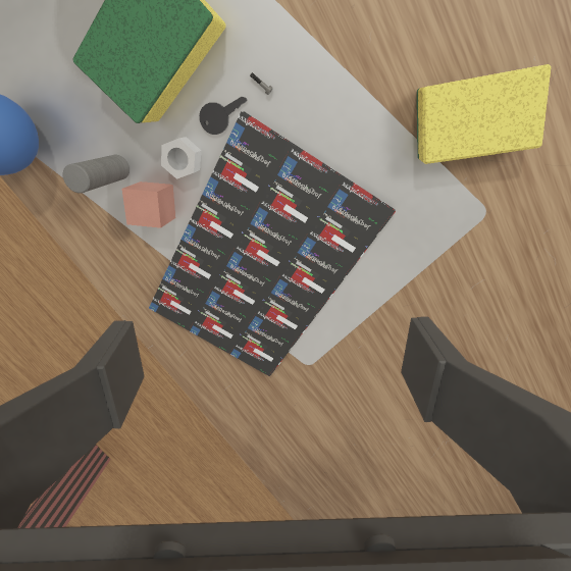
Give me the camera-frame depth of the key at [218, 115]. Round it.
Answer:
Close to 33 cm.
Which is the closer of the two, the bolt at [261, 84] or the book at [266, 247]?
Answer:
Looks like the bolt.
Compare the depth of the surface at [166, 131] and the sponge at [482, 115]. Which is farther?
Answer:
the surface at [166, 131]
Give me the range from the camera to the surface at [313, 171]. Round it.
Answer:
Its depth is about 34 cm.
